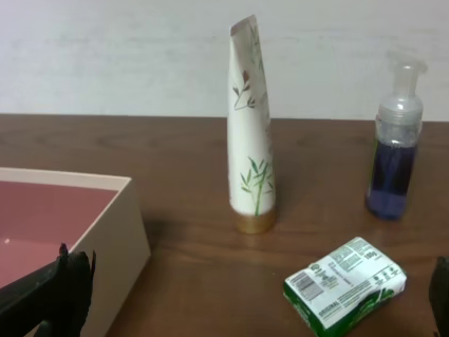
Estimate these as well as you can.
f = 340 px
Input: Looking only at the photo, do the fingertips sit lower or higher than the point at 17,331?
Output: Higher
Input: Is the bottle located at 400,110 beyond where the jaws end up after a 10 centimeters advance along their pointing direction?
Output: Yes
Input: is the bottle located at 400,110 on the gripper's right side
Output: Yes
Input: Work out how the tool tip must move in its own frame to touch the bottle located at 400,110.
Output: 13.5 centimeters to the right / 2.5 centimeters down / 24.9 centimeters forward
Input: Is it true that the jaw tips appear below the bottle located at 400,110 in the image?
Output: Yes
